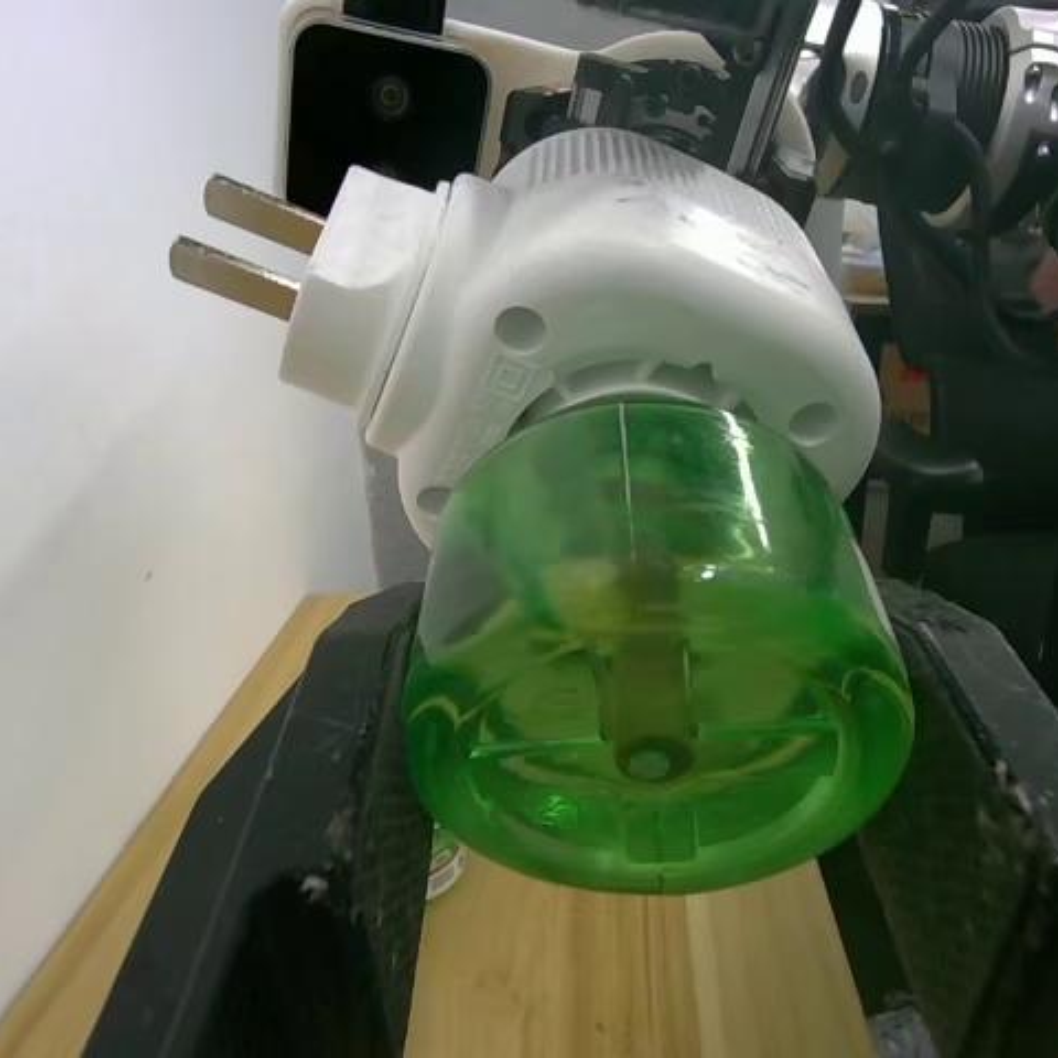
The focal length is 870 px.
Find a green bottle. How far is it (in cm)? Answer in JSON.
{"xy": [660, 704], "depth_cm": 6.8}
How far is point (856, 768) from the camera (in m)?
0.070
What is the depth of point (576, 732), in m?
0.070
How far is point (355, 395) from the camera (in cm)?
9.4
